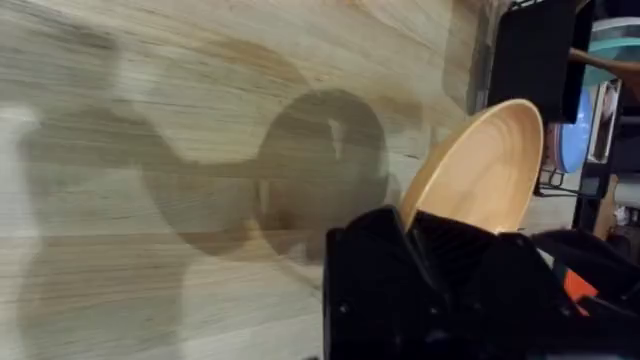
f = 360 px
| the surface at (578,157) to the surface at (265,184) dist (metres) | 0.714 |
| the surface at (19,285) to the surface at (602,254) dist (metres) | 0.451 |
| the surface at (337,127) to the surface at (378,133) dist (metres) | 0.065 |
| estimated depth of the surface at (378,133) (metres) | 0.416 |
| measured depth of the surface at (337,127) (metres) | 0.374 |
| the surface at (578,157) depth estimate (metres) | 0.742 |
